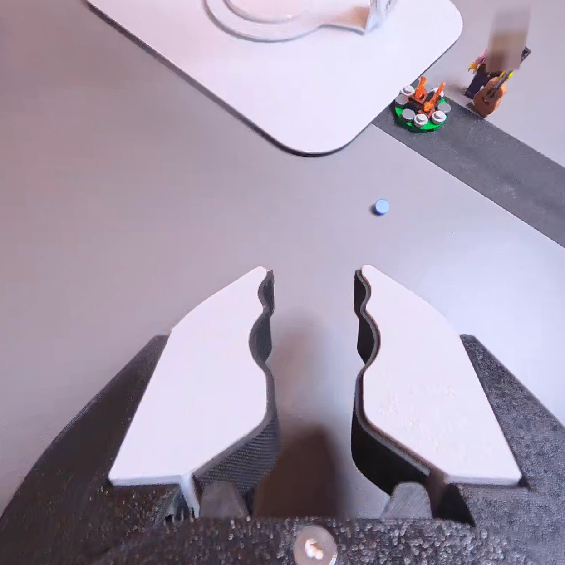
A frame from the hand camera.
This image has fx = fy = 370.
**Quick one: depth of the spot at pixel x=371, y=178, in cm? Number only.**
20.5

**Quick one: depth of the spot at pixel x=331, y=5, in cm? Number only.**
24.5

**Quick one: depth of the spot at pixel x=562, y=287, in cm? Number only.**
17.5

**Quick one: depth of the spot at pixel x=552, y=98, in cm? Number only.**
21.9

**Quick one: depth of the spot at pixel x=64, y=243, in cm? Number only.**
19.9

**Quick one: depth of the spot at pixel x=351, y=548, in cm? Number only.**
4.8

